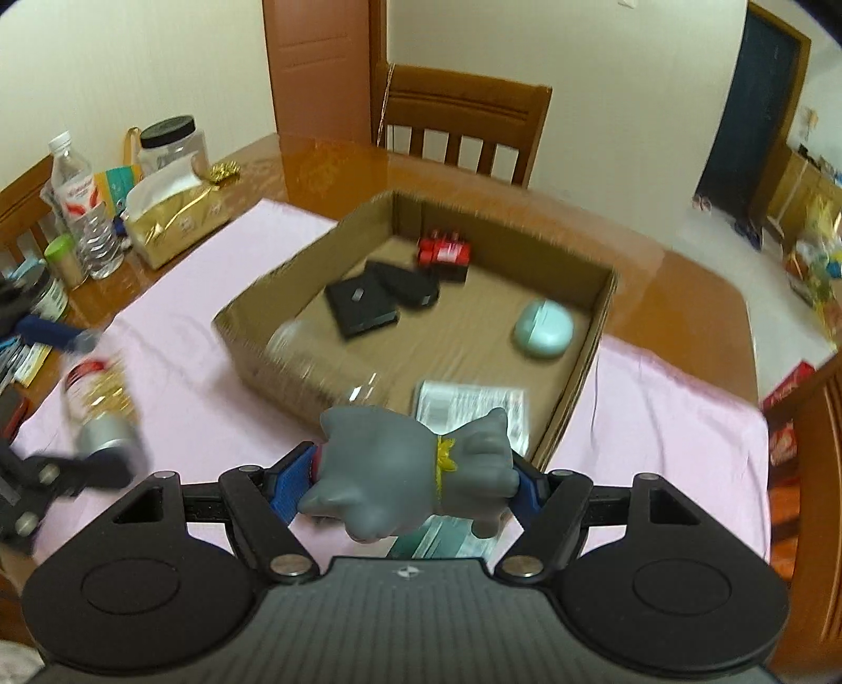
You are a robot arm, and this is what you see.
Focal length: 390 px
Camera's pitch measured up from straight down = 40 deg
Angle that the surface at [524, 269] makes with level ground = 86 deg
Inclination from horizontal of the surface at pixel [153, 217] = 26 deg
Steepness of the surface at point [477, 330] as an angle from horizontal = 1 deg
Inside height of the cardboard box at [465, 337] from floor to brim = 5.9 cm
